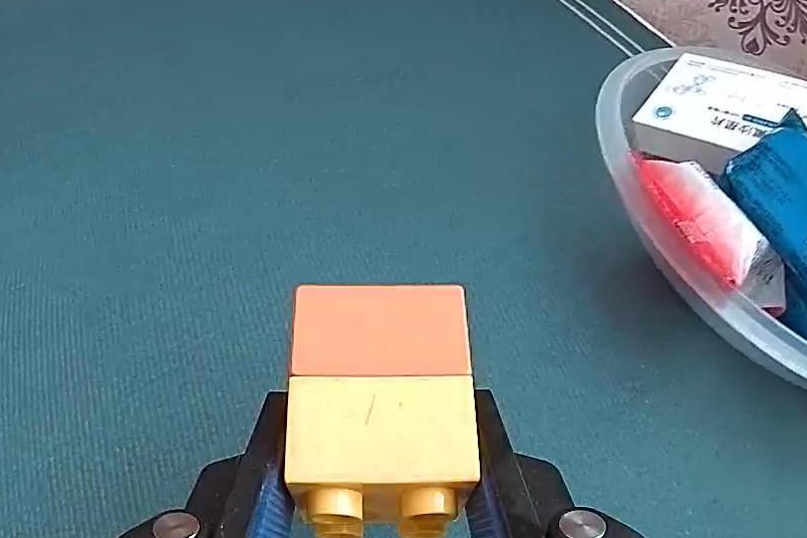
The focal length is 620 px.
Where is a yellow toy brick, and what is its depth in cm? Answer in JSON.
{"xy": [379, 435], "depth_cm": 9.6}
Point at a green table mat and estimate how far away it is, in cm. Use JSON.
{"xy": [140, 104], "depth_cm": 28.4}
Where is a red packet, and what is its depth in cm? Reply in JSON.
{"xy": [697, 220], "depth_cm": 19.3}
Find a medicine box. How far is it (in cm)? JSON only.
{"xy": [732, 109], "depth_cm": 24.7}
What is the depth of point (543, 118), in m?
0.299
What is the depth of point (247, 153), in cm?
26.6
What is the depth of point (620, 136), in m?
0.234
